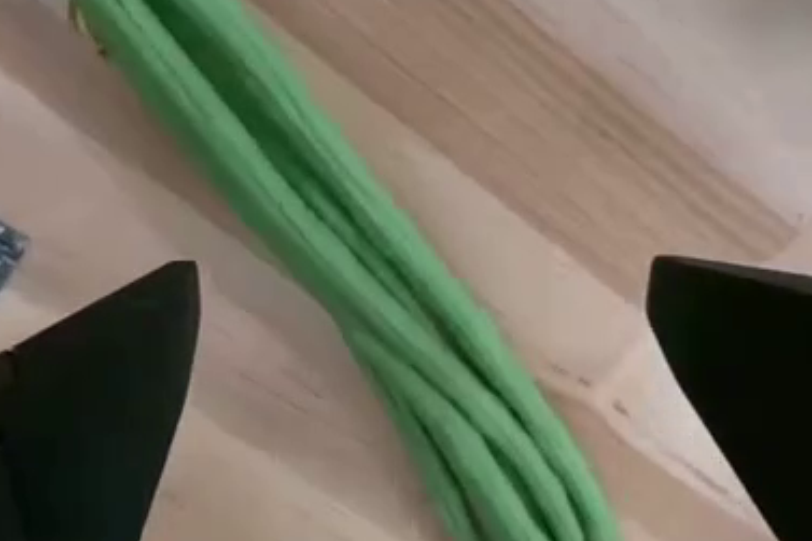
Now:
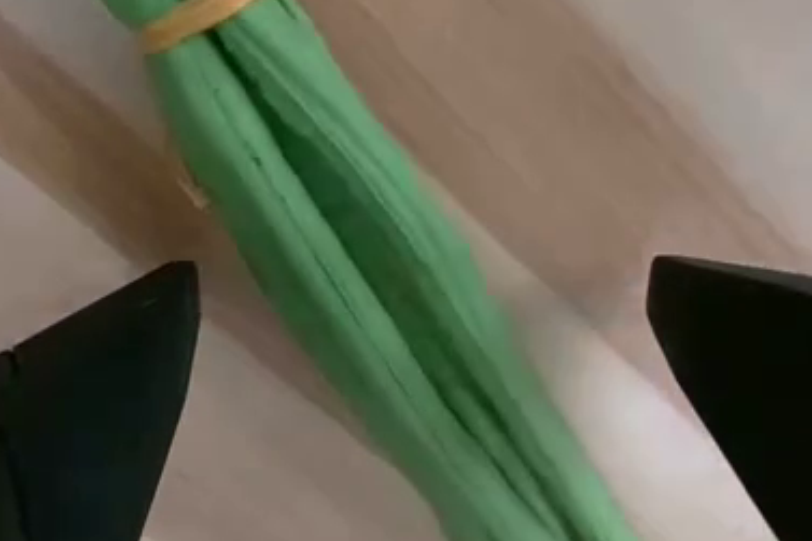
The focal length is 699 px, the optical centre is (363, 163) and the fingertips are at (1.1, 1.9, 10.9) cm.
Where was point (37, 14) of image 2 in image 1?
out of view
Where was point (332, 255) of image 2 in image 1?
[188, 73]
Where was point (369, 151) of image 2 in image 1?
out of view
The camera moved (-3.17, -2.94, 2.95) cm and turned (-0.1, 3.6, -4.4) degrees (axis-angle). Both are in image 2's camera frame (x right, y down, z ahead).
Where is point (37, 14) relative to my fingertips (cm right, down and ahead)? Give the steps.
In image 1: out of view, so can't triangulate
Depth by eye ≈ 9.9 cm
Right of the camera = (x - centre x) * depth / focal length = (37 - 363) * 9.9 / 699 = -4.6 cm
Down from the camera = (y - centre y) * depth / focal length = (14 - 163) * 9.9 / 699 = -2.1 cm
Offset = (right, down, depth) - fingertips = (-4.6, -2.1, 9.9) - (1.1, 1.9, 10.9) = (-5.7, -4.0, -1.0) cm
Would the fingertips close on that exact spot? no
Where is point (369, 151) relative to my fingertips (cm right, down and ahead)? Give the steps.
In image 1: out of view, so can't triangulate
Depth by eye ≈ 9.7 cm
Right of the camera = (x - centre x) * depth / focal length = (369 - 363) * 9.7 / 699 = 0.1 cm
Down from the camera = (y - centre y) * depth / focal length = (151 - 163) * 9.7 / 699 = -0.2 cm
Offset = (right, down, depth) - fingertips = (0.1, -0.2, 9.7) - (1.1, 1.9, 10.9) = (-1.0, -2.1, -1.2) cm
Would the fingertips close on that exact spot? no
